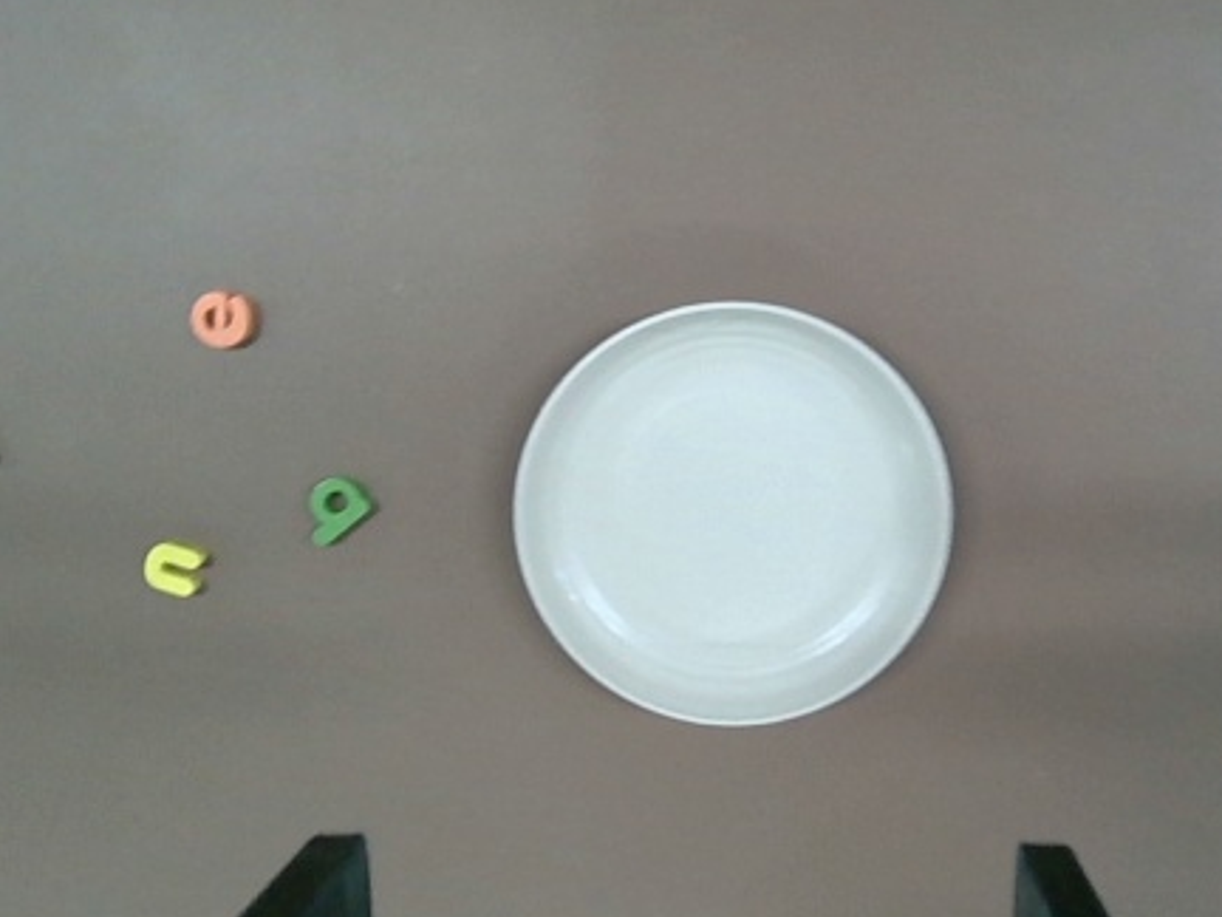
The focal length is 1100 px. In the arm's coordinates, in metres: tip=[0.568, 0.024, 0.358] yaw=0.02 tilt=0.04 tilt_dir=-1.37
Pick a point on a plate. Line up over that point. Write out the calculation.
Plate: pixel (739, 508)
Where the gripper would land: (737, 479)
Error right in the image ≈ 0.000 m
Error up in the image ≈ -0.014 m
Image right, in the arm's axes = (cos(yaw), sin(yaw)) = (cos(0.02), sin(0.02)) = (1.000, 0.020)
Image up, in the arm's axes = (-sin(yaw), cos(yaw)) = (-0.020, 1.000)
Move = error right × image right + error up × image up = 0.000 × (1.000, 0.020) + (-0.014) × (-0.020, 1.000) = (0.000, -0.014) m
New position = tip + move = (0.568, 0.024) + (0.000, -0.014) = (0.568, 0.010) m
Length of the move = √(0.000² + (-0.014)²) = 0.014 m
Lined up already (within 0.02 m)? 0.014 < 0.02, so yes
